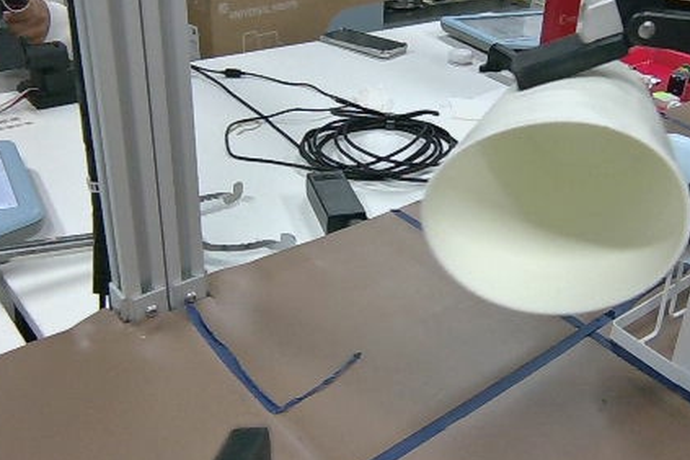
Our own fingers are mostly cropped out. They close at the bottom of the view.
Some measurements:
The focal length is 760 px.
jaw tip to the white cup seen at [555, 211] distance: 14.3 cm
